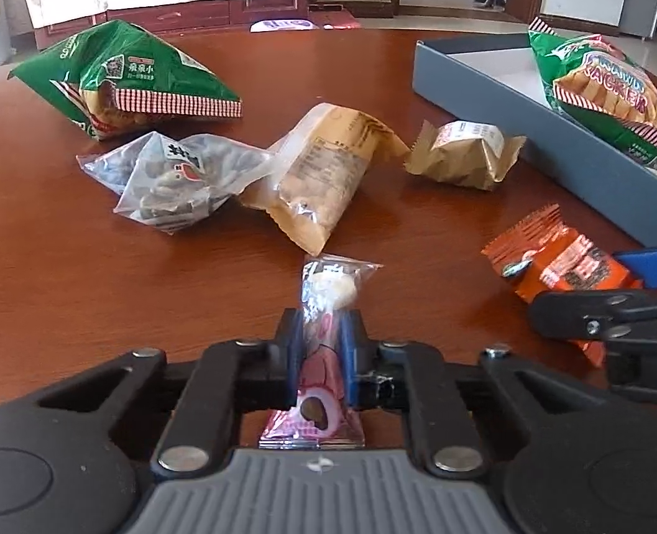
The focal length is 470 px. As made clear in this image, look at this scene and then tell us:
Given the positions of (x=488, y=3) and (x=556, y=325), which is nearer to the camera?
(x=556, y=325)

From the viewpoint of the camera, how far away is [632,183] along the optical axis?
0.21 meters

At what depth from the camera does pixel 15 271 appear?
0.627 feet

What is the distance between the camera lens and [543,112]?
244 millimetres

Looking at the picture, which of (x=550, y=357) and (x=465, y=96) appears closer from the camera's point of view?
(x=550, y=357)

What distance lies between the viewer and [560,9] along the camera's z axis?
7.525 feet

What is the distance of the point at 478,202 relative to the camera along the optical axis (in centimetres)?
24.6

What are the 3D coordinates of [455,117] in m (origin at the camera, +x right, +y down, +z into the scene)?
(0.094, -0.108, 0.319)

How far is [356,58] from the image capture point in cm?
39.8

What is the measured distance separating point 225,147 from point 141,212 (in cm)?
5.5

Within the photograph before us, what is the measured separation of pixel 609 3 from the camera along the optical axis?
7.595 feet

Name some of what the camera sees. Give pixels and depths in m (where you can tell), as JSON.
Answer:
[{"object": "gold-brown packet", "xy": [460, 155], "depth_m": 0.240}, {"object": "tan packet", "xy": [330, 177], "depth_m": 0.207}, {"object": "clear packet", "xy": [174, 183]}, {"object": "green snack bag", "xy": [125, 78], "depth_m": 0.226}]

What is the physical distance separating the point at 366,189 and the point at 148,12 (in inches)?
69.69

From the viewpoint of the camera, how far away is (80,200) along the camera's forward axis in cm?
23.2

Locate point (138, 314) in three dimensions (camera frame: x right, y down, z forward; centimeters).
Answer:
(-7.8, 2.1, 18.1)

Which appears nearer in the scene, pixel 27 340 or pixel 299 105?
pixel 27 340

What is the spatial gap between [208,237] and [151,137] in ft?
0.19

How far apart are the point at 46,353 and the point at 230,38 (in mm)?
381
